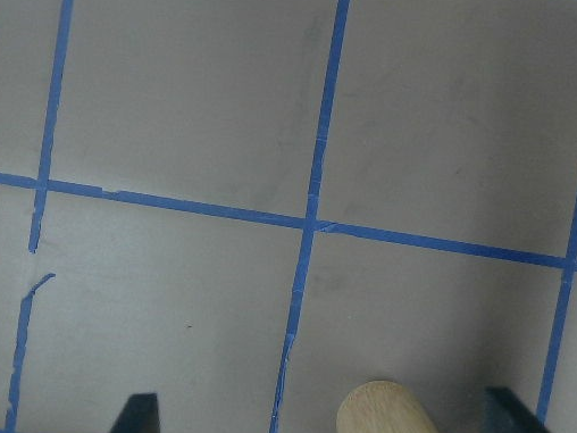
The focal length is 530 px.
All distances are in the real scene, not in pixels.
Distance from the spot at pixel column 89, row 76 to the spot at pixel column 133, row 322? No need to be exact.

224 mm

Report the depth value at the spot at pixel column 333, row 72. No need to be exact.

465 mm

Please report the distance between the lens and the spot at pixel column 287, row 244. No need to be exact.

476 mm

